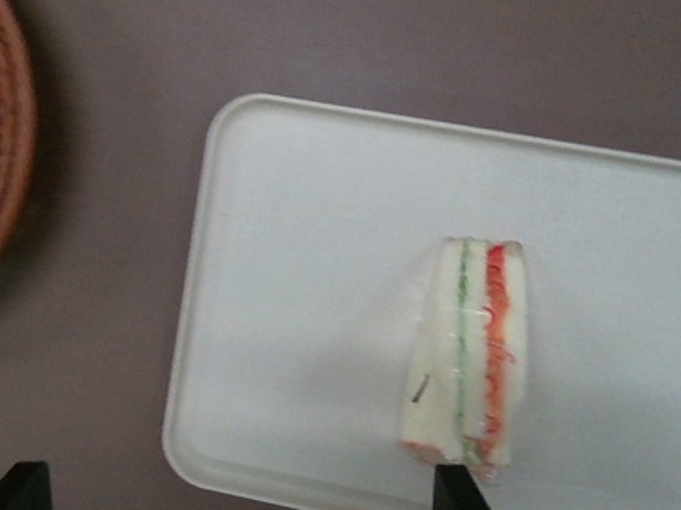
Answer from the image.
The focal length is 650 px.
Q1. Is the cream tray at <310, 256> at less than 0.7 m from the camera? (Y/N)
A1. Y

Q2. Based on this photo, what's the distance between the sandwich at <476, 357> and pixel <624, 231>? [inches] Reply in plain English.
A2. The straight-line distance between the sandwich at <476, 357> and pixel <624, 231> is 4.8 in.

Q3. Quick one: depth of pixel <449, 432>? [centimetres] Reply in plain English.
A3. Relative to the camera, pixel <449, 432> sits at a depth of 42.2 cm.

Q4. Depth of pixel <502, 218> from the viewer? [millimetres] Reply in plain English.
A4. Relative to the camera, pixel <502, 218> sits at a depth of 419 mm.

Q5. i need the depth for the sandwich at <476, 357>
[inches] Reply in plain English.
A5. The distance from the camera to the sandwich at <476, 357> is 16.2 in.

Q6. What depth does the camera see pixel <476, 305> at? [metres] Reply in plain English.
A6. Pixel <476, 305> has a depth from the camera of 0.414 m.

